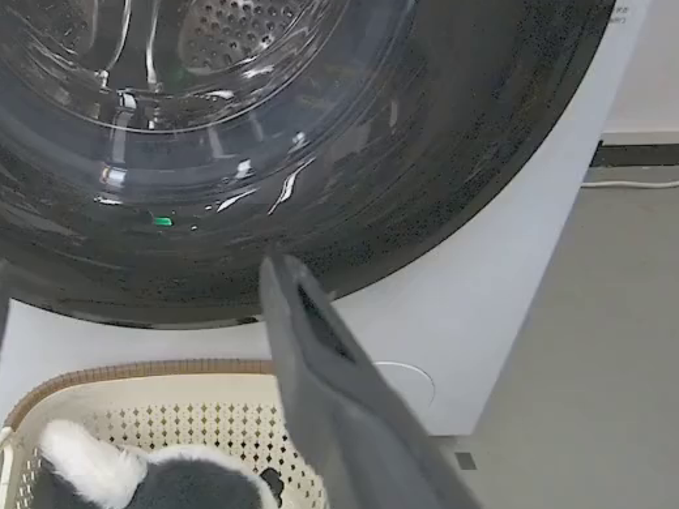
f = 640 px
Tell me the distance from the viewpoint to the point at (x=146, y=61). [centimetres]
42.6
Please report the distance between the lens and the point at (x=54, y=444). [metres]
0.485
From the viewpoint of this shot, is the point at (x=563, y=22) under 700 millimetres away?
yes
